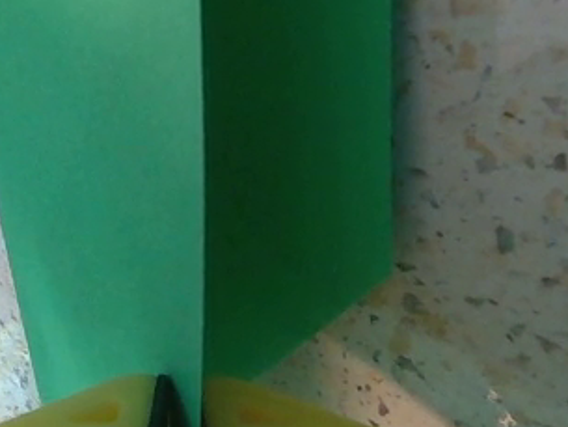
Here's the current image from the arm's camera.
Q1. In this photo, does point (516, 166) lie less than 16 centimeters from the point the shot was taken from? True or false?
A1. True

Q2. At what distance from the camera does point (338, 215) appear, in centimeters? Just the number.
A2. 8.5

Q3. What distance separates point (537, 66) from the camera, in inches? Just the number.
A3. 3.0

